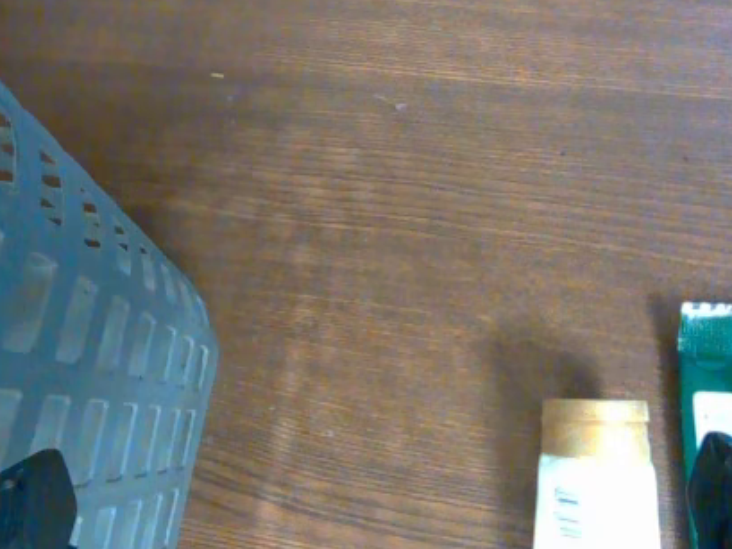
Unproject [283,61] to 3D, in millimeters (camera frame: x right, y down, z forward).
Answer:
(-56, -144, 393)

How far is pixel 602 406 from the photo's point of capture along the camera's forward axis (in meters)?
0.257

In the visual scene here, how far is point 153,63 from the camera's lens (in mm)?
408

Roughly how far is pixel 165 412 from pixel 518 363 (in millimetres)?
181

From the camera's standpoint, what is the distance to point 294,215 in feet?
1.175

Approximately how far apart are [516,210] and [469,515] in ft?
0.558

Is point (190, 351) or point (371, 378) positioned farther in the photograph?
point (371, 378)

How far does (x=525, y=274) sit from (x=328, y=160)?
0.140 m

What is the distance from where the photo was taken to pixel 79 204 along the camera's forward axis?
0.183m

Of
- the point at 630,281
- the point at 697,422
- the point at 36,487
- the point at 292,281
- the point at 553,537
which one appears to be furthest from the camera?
the point at 292,281

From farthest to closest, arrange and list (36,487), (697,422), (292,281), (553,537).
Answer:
1. (292,281)
2. (697,422)
3. (553,537)
4. (36,487)

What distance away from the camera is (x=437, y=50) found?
0.377 metres

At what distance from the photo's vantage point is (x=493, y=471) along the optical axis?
0.984 feet

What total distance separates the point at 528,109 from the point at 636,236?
100 millimetres

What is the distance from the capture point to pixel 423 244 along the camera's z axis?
1.118 feet

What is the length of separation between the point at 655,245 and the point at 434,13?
206 mm

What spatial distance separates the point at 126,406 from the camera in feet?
0.729

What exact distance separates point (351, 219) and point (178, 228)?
0.111 m

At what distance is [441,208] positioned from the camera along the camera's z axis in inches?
13.61

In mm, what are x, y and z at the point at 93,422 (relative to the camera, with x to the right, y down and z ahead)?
(-94, 51, 199)

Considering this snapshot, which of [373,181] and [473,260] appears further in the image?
[373,181]

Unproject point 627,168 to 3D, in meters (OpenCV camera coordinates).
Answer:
(0.152, -0.061, 0.335)

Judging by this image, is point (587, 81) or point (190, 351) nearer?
point (190, 351)
